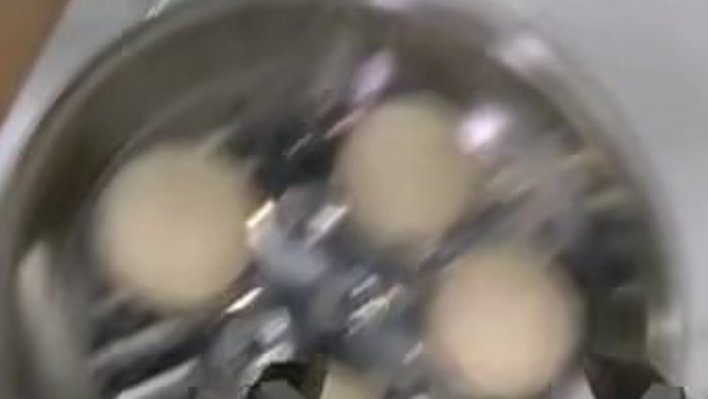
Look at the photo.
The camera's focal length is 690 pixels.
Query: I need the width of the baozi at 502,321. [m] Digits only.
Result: 0.069
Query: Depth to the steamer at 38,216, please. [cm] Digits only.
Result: 29.0
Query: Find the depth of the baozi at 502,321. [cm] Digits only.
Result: 32.3
